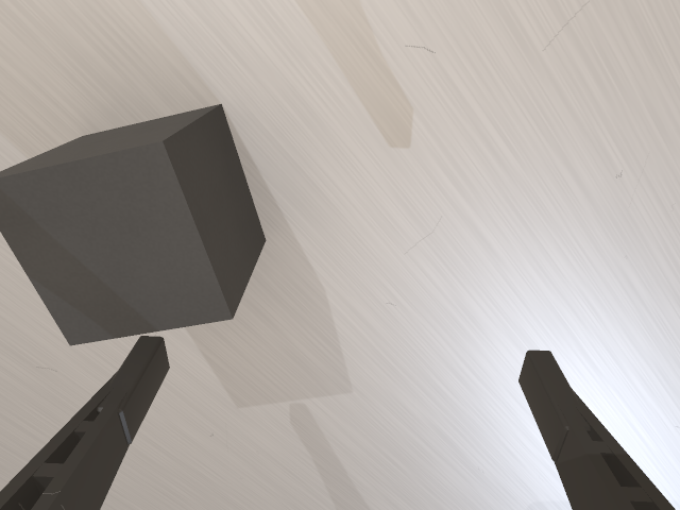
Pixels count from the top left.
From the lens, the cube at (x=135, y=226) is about 9 centimetres away.
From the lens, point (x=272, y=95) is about 12 centimetres away.
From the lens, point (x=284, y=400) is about 17 centimetres away.
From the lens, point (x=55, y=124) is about 13 centimetres away.
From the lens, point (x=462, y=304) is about 15 centimetres away.
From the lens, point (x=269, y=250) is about 14 centimetres away.
